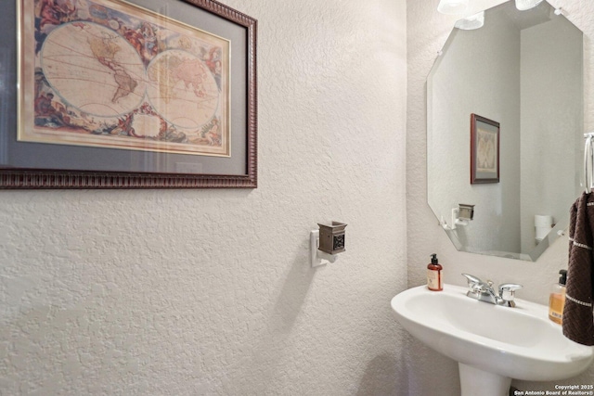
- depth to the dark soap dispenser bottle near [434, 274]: 141 centimetres
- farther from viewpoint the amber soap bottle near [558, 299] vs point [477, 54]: Point [477, 54]
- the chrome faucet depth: 128 centimetres
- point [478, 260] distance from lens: 139 centimetres
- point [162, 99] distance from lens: 88 centimetres
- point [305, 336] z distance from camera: 118 centimetres
